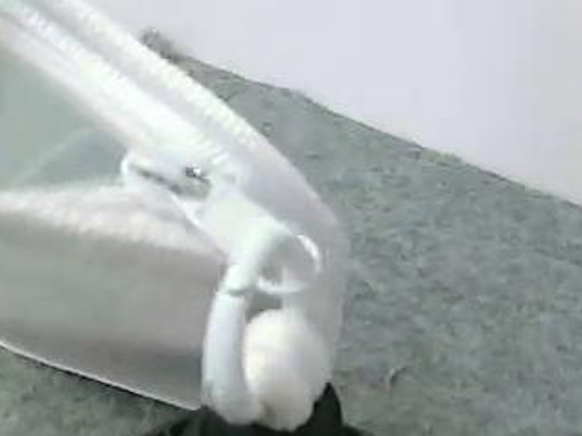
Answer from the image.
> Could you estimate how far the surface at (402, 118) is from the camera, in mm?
It's roughly 483 millimeters from the lens.
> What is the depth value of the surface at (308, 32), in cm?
I'd say 49.9 centimeters.
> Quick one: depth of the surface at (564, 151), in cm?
Maybe 43.0 centimeters.
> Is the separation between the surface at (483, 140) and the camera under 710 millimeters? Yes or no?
yes
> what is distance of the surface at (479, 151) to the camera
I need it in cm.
The surface at (479, 151) sits about 46.0 centimeters away.
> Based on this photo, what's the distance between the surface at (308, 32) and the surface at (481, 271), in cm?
Straight line: 19.1 centimeters.
